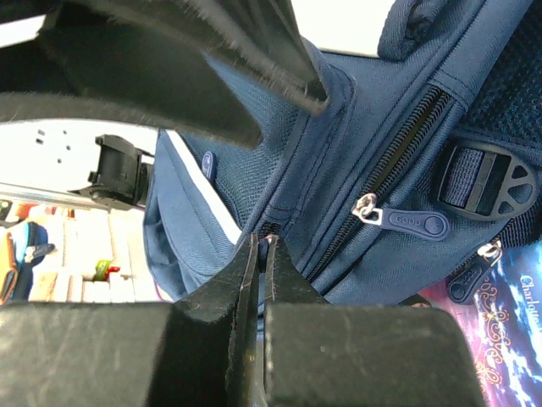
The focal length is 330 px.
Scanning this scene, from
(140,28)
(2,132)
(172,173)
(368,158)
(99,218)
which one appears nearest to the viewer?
(140,28)

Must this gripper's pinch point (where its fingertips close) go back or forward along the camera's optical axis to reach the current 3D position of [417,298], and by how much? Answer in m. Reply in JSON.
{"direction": "forward", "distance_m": 0.049}

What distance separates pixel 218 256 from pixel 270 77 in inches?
4.28

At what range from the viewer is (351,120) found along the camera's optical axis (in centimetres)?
16.3

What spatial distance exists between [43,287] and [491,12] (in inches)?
25.60

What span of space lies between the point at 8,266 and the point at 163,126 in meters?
0.581

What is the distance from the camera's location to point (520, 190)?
136mm

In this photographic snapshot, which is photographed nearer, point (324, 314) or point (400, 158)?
point (324, 314)

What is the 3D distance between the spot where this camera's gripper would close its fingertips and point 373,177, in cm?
5.9

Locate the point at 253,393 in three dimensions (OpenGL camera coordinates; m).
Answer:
(-0.006, -0.047, -0.081)

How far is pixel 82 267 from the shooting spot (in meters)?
0.563

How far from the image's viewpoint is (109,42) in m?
0.121

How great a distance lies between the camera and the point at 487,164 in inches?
5.48

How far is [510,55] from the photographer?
0.143m

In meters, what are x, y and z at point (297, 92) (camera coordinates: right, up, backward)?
(0.007, 0.040, -0.122)

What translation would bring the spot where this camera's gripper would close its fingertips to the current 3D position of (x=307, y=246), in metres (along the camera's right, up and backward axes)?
(0.021, -0.005, -0.023)

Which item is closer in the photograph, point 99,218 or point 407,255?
point 407,255

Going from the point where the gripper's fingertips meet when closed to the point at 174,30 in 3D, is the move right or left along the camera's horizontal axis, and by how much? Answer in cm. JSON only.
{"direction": "left", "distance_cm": 2.3}

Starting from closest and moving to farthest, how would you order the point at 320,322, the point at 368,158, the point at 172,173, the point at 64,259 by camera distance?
the point at 320,322, the point at 368,158, the point at 172,173, the point at 64,259

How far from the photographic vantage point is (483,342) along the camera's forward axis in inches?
6.74

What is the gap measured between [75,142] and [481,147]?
410 millimetres

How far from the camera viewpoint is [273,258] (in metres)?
0.111

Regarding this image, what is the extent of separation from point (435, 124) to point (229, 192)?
0.367 ft

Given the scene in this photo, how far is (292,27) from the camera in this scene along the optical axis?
12.5 cm

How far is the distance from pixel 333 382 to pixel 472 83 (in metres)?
0.147

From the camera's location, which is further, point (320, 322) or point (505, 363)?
point (505, 363)

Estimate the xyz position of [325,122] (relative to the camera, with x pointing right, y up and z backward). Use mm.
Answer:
(23, 37, -158)
